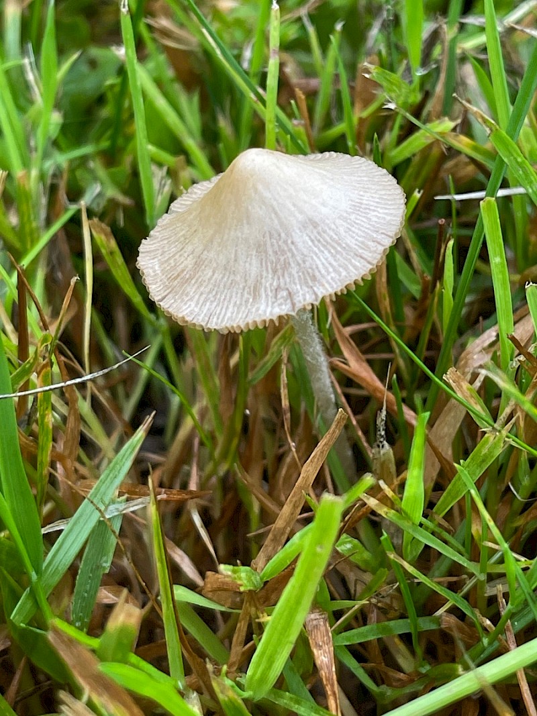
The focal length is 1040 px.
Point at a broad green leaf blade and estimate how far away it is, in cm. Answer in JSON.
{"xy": [295, 599], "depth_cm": 8.4}
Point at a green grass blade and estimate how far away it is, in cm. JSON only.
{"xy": [166, 597], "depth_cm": 9.2}
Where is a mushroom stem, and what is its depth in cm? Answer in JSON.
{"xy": [321, 382], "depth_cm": 11.6}
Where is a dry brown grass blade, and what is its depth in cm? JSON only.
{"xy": [298, 494], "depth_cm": 9.9}
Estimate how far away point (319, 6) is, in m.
0.154
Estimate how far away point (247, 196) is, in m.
0.103
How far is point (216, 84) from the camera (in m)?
0.152
